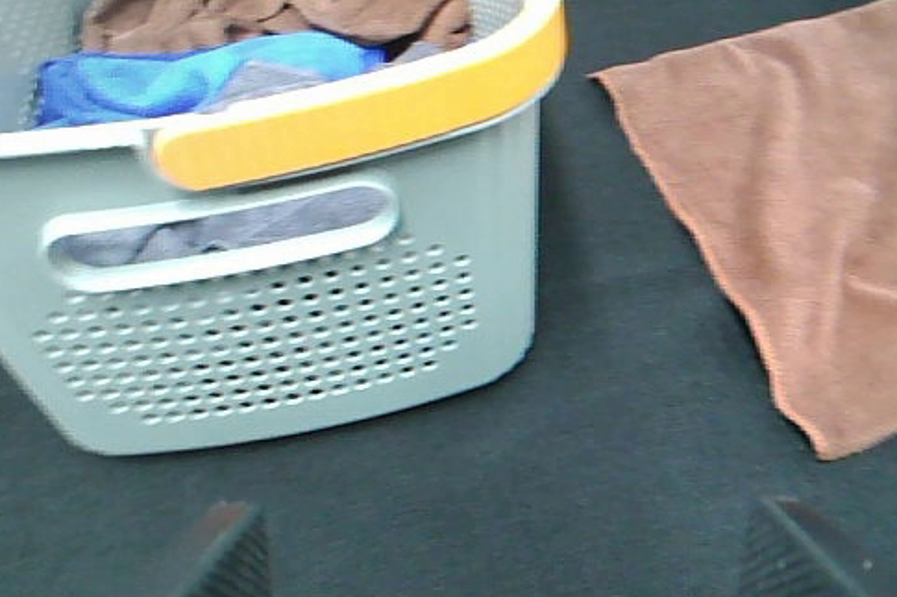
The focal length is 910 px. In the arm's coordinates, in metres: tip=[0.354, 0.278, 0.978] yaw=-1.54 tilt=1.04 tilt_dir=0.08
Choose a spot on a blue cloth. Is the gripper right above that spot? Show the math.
Blue cloth: at (191, 73)
Where the gripper would land: below the image
Gap right in the image ~ -0.178 m
Gap up in the image ~ 0.371 m
Image right, in the arm's axes = (cos(yaw), sin(yaw)) = (cos(-1.54), sin(-1.54)) = (0.031, -1.000)
Image up, in the arm's axes = (-sin(yaw), cos(yaw)) = (1.000, 0.031)
Move = gap right * image right + gap up * image up = -0.178 * (0.031, -1.000) + 0.371 * (1.000, 0.031) = (0.365, 0.190) m
Goal = tip + move = (0.354, 0.278) + (0.365, 0.190) = (0.719, 0.468) m
Length of the move = sqrt(0.365**2 + 0.190**2) = 0.411 m
Lined up (within 0.02 m)? 0.411 >= 0.02, so no
